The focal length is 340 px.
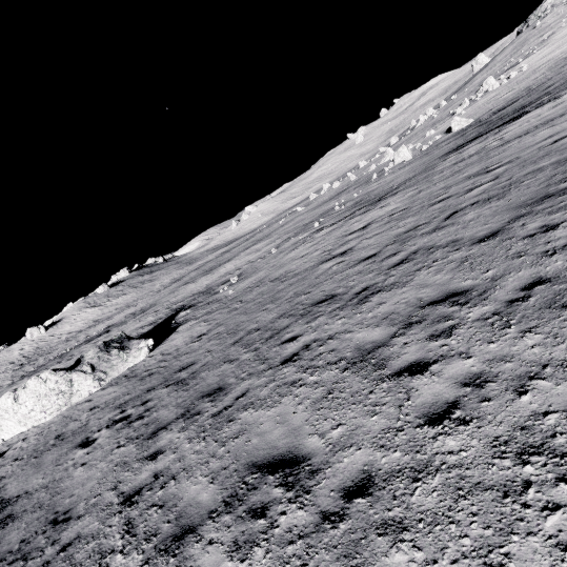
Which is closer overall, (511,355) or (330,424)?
(511,355)

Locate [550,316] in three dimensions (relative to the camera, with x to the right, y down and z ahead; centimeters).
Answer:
(352, 44, 457)

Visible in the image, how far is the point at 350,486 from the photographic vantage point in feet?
12.7

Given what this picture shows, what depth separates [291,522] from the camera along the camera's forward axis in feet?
12.7

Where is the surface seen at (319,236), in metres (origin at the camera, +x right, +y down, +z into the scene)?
(2.28, -3.06, 22.14)

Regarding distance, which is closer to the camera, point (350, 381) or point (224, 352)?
point (350, 381)

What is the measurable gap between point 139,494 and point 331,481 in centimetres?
419

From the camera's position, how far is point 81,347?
4100 centimetres

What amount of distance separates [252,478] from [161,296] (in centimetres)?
4612

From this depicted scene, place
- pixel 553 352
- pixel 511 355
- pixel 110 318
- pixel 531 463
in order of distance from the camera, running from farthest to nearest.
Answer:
pixel 110 318 → pixel 511 355 → pixel 553 352 → pixel 531 463

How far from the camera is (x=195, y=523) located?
468 cm

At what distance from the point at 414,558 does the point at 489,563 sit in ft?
1.91

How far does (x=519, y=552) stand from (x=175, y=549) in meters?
4.08

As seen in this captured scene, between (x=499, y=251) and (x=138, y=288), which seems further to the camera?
(x=138, y=288)

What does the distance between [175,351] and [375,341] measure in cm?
1189

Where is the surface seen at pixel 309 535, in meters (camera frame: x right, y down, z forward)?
(0.28, 2.74, 3.60)

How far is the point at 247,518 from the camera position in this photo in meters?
4.26

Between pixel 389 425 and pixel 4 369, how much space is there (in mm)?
75668

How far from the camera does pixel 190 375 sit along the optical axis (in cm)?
1104

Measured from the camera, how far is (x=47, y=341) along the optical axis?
64.9m

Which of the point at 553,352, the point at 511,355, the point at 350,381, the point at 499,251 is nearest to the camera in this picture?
the point at 553,352

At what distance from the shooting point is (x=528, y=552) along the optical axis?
2554mm

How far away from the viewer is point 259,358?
8.90 metres
